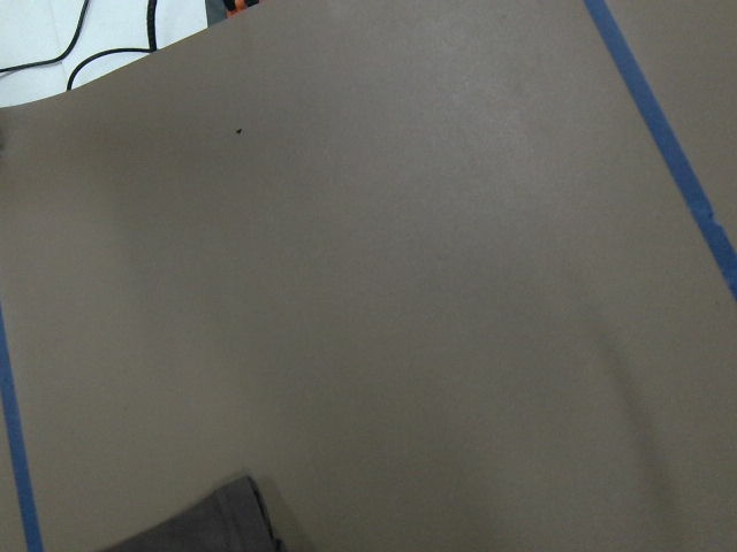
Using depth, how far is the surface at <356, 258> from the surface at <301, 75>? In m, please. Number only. 0.120
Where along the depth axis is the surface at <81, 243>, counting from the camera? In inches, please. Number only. 13.0
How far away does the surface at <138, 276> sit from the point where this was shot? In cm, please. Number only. 31.8
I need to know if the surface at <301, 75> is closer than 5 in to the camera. no
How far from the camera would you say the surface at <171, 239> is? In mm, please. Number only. 318
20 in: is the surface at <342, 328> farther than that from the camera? no
